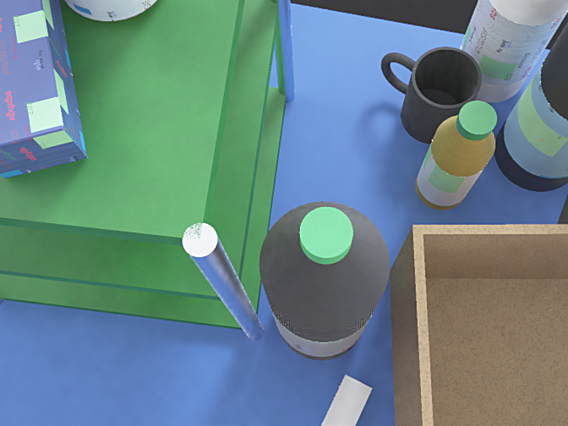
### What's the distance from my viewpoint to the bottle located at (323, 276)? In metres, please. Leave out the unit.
0.417

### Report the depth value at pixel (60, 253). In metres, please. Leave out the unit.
0.524

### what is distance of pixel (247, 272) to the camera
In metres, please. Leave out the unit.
0.687

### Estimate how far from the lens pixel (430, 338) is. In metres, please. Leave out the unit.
0.676

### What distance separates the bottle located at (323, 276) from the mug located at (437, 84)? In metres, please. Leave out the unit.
0.394

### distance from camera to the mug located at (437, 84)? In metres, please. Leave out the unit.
0.741

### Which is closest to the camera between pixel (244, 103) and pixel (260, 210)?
pixel (244, 103)

